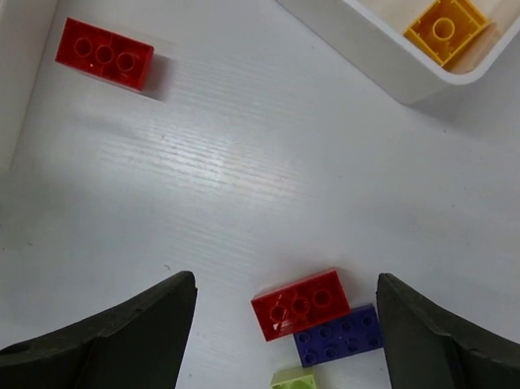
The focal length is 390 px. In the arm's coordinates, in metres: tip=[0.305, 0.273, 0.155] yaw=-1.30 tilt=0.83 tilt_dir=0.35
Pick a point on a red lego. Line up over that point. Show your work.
Red lego: at (91, 49)
Where the gripper would land: (309, 249)
Offset right in the picture ≈ -0.149 m
Offset up in the picture ≈ 0.139 m
Picture right, in the arm's axes = (cos(yaw), sin(yaw)) = (cos(-1.30), sin(-1.30)) = (0.267, -0.964)
Picture up, in the arm's axes = (-sin(yaw), cos(yaw)) = (0.964, 0.267)
Move = offset right × picture right + offset up × picture up = -0.149 × (0.267, -0.964) + 0.139 × (0.964, 0.267) = (0.094, 0.181) m
New position = tip + move = (0.305, 0.273) + (0.094, 0.181) = (0.399, 0.454) m
Distance to move = √(0.094² + 0.181²) = 0.204 m
Lined up before moving (within 0.02 m)? 0.204 ≥ 0.02, so no
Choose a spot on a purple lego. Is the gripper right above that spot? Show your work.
Purple lego: at (353, 334)
Where the gripper would land: (309, 249)
Offset right in the picture ≈ 0.033 m
Offset up in the picture ≈ -0.060 m
Picture right, in the arm's axes = (cos(yaw), sin(yaw)) = (cos(-1.30), sin(-1.30)) = (0.267, -0.964)
Picture up, in the arm's axes = (-sin(yaw), cos(yaw)) = (0.964, 0.267)
Move = offset right × picture right + offset up × picture up = 0.033 × (0.267, -0.964) + (-0.060) × (0.964, 0.267) = (-0.049, -0.048) m
New position = tip + move = (0.305, 0.273) + (-0.049, -0.048) = (0.256, 0.225) m
Distance to move = √((-0.049)² + (-0.048)²) = 0.069 m
Lined up (within 0.02 m)? 0.069 ≥ 0.02, so no
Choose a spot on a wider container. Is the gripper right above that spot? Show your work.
Wider container: at (364, 28)
Where the gripper would land: (309, 249)
Offset right in the picture ≈ 0.034 m
Offset up in the picture ≈ 0.125 m
Picture right, in the arm's axes = (cos(yaw), sin(yaw)) = (cos(-1.30), sin(-1.30)) = (0.267, -0.964)
Picture up, in the arm's axes = (-sin(yaw), cos(yaw)) = (0.964, 0.267)
Move = offset right × picture right + offset up × picture up = 0.034 × (0.267, -0.964) + 0.125 × (0.964, 0.267) = (0.130, 0.001) m
New position = tip + move = (0.305, 0.273) + (0.130, 0.001) = (0.435, 0.274) m
Distance to move = √(0.130² + 0.001²) = 0.130 m
Lined up (within 0.02 m)? 0.130 ≥ 0.02, so no
